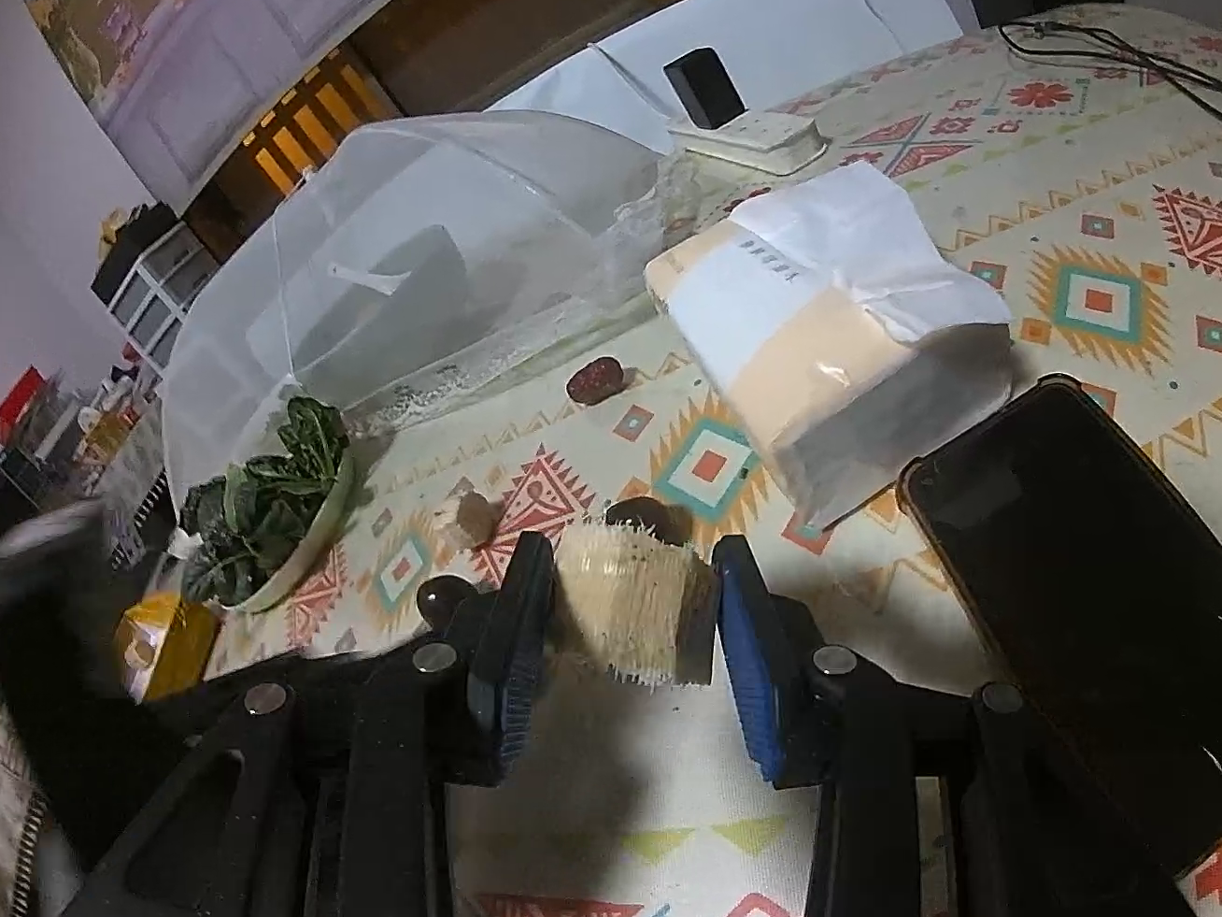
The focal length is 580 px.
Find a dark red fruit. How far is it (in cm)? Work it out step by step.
Pixel: (596, 379)
Edge pixels: (568, 395), (622, 368)
Span in the image = sqrt((622 - 568)^2 + (395 - 368)^2) = 60 px
True span: about 3.2 cm
Distance from the camera = focal length * true span / span in the image = 580 * 3.2 / 60 = 30.9 cm
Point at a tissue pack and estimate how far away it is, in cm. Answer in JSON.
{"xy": [831, 336], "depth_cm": 15.8}
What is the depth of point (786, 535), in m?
0.194
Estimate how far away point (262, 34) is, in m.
0.987
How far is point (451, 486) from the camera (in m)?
0.328
